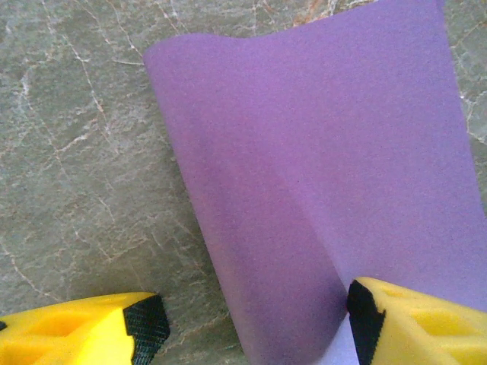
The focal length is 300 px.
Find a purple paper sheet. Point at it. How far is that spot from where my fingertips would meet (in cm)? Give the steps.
Where the fingertips would meet: pixel (243, 293), depth ≈ 9.4 cm
Purple paper sheet: pixel (318, 136), depth ≈ 8.9 cm
Forward = object depth - fingertip depth = 8.9 - 9.4 = -0.5 cm
Right of the fingertips ≈ 2.2 cm
Down from the fingertips ≈ -4.9 cm
Distance = sqrt(forward^2 + right^2 + down^2) = sqrt((-0.5)^2 + 2.2^2 + (-4.9)^2) = 5.4 cm
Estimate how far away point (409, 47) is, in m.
0.089
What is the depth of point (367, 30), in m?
0.088
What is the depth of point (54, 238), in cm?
8.6
